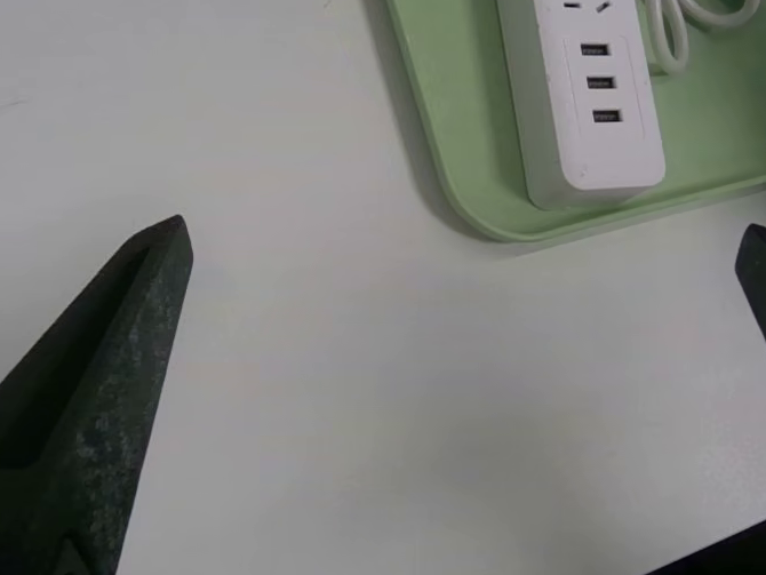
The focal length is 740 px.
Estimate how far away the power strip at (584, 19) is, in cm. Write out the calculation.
True size ≈ 5.5 cm
Edge pixels: (503, 32), (636, 11)
Size in the image = √((636 - 503)² + (32 - 11)²) = 135 px
Distance = focal length · true size / size in the image = 740 · 5.5 / 135 = 30.1 cm
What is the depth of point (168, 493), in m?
0.250
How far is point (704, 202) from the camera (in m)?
0.329
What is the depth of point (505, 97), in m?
0.312
